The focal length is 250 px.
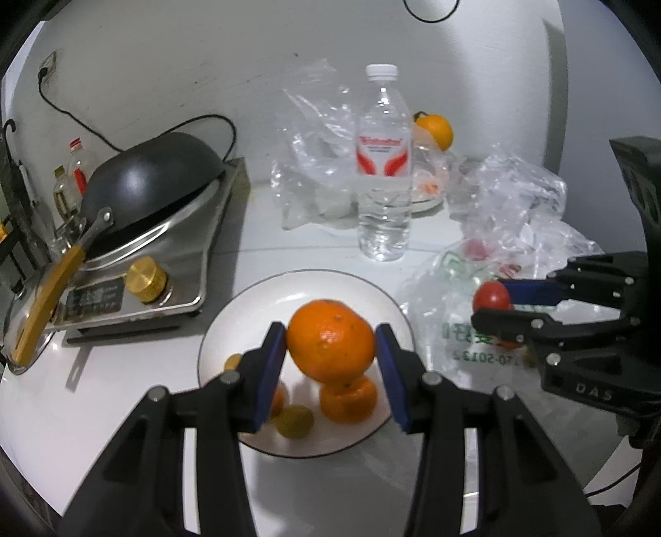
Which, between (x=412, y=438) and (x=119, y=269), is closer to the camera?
(x=412, y=438)

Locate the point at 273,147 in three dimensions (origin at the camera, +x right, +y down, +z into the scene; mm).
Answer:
(-128, -277, 531)

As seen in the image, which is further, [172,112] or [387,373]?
[172,112]

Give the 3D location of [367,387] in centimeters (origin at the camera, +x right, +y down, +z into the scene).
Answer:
(2.6, 8.1, 15.4)

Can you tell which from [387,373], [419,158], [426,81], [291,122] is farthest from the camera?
[426,81]

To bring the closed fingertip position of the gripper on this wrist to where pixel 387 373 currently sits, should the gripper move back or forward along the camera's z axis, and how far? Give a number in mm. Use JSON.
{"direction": "back", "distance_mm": 37}

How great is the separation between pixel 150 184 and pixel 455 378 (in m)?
0.425

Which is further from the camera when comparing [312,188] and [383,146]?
[312,188]

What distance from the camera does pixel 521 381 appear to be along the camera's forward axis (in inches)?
6.39

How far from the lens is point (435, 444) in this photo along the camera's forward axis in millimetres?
49

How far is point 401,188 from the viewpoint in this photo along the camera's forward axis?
0.252m

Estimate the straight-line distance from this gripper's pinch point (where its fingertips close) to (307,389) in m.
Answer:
0.087

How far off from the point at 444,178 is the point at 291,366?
13.77 inches

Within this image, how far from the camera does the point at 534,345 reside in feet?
0.301

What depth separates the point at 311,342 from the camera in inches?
4.13

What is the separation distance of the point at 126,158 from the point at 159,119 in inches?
10.25

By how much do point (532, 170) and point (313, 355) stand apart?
32.2 centimetres

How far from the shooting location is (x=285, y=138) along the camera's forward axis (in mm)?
325

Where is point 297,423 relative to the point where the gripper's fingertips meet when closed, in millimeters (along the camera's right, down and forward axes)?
(-21, 71, 16)

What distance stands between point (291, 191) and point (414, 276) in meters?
0.211

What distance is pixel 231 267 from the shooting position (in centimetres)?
32.9

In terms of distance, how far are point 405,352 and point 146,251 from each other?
0.942 ft

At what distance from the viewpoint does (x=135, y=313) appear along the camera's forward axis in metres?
0.187

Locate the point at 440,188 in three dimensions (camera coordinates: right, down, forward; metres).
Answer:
(0.174, -0.122, 0.356)

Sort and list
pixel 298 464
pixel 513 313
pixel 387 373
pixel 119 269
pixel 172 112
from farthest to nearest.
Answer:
pixel 172 112 → pixel 119 269 → pixel 298 464 → pixel 513 313 → pixel 387 373

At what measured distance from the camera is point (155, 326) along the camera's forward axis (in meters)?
0.242

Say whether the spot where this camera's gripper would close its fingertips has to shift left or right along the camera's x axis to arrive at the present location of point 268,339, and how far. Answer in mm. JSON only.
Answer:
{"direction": "left", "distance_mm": 26}
